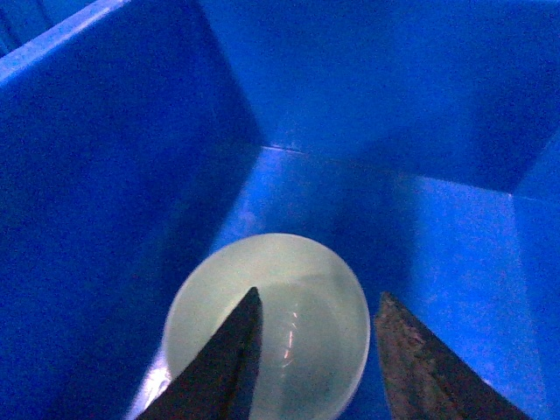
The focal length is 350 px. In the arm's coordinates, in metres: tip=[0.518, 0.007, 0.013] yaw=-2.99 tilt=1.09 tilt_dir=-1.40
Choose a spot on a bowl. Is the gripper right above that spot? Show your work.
Bowl: pixel (316, 314)
Where the gripper would land: (312, 373)
Gap right in the picture ~ 0.004 m
Gap up in the picture ~ 0.038 m
Picture right, in the arm's axes = (cos(yaw), sin(yaw)) = (cos(-2.99), sin(-2.99)) = (-0.989, -0.151)
Picture up, in the arm's axes = (-sin(yaw), cos(yaw)) = (0.151, -0.989)
Move = gap right * picture right + gap up * picture up = 0.004 * (-0.989, -0.151) + 0.038 * (0.151, -0.989) = (0.002, -0.038) m
New position = tip + move = (0.518, 0.007) + (0.002, -0.038) = (0.520, -0.031) m
Length of the move = sqrt(0.002**2 + (-0.038)**2) = 0.038 m
Lined up (within 0.02 m)? 0.038 >= 0.02, so no
